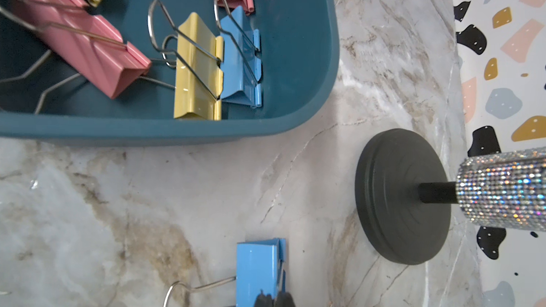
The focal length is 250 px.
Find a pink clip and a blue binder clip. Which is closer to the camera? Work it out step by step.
Pink clip: at (111, 64), depth ~ 11.2 cm
Blue binder clip: at (240, 66), depth ~ 14.7 cm
Comparison: 11.2 < 14.7
Closer to the camera: pink clip
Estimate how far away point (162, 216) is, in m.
0.134
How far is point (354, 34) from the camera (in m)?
0.232
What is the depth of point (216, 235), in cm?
14.6
